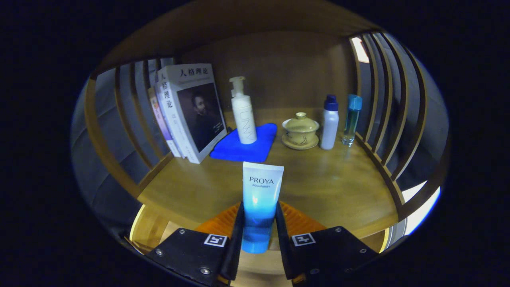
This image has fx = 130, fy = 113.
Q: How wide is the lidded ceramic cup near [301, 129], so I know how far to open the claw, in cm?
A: I'd say 6.4 centimeters.
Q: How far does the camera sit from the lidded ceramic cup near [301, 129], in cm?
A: About 24.0 centimeters from the camera.
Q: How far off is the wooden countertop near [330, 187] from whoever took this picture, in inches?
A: Looks like 7.0 inches.
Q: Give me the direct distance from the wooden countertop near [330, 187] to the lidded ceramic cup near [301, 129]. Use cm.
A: Roughly 13.4 centimeters in a straight line.
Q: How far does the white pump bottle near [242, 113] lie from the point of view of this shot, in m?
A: It's roughly 0.262 meters from the lens.
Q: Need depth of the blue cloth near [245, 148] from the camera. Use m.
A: 0.277 meters or so.
